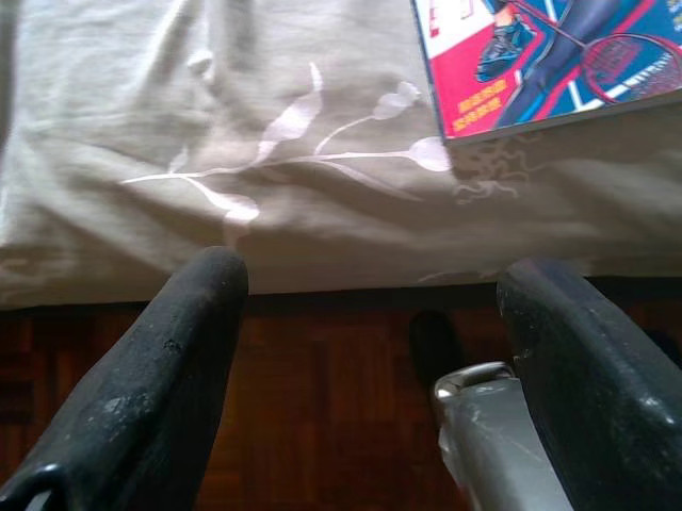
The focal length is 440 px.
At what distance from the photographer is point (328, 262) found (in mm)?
292

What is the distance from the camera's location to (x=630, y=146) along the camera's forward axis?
23.6 cm

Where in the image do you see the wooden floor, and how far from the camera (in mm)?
(321, 405), 746 mm

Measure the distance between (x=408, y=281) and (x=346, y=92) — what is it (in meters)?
0.13

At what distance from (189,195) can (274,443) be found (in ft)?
2.00

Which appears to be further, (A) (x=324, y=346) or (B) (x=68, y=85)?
(A) (x=324, y=346)

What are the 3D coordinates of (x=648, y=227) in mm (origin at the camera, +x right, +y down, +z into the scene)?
(185, -18, 259)

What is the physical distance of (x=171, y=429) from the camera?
0.198 feet

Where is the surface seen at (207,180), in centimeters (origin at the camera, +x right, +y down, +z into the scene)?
(-8.7, -4.9, 27.4)

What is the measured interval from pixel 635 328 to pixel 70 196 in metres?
0.32

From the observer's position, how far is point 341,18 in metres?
0.26

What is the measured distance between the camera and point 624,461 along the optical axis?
2.37 inches

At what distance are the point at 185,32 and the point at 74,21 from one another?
8.5 cm

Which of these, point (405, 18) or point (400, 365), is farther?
point (400, 365)

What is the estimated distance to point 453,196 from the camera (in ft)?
0.85

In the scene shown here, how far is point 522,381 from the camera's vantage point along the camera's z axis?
0.300 feet

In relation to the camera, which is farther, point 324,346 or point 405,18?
point 324,346

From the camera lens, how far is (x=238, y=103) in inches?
10.47
